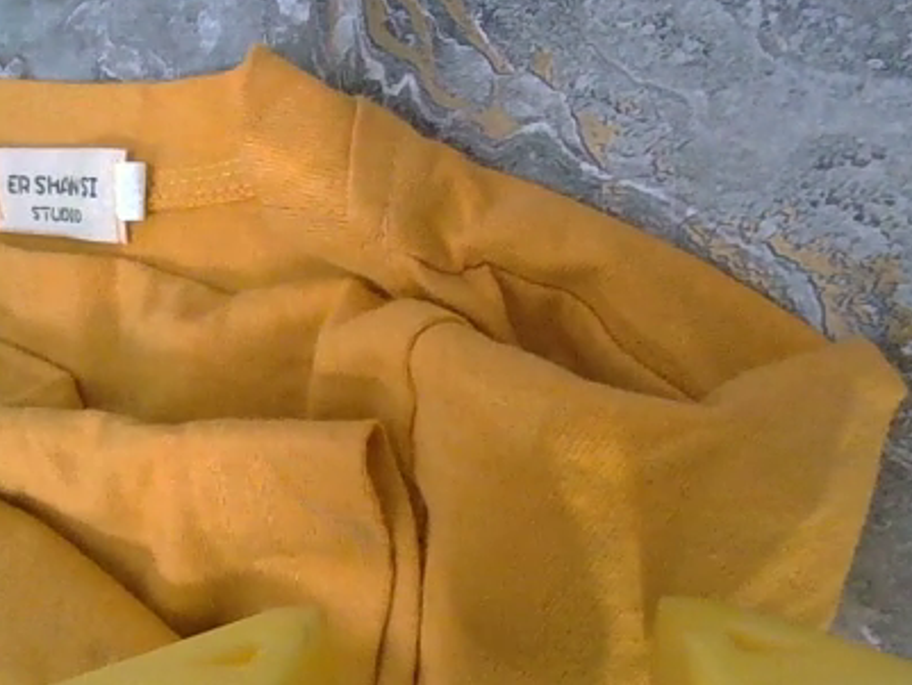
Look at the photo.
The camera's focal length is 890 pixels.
how far is the hand from the shirt seen at (617, 490) at the finger tips
2.1 cm

